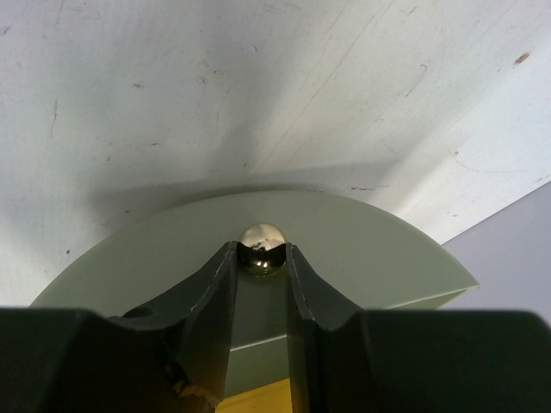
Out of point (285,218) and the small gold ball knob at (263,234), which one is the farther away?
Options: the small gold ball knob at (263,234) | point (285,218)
point (285,218)
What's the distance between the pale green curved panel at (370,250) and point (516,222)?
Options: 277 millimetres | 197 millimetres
277 millimetres
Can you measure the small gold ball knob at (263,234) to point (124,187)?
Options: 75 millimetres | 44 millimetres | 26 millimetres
75 millimetres
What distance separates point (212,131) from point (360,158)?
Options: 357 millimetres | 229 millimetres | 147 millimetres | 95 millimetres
95 millimetres
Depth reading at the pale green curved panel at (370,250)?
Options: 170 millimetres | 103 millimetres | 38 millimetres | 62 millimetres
170 millimetres
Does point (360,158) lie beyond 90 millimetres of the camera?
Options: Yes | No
Yes
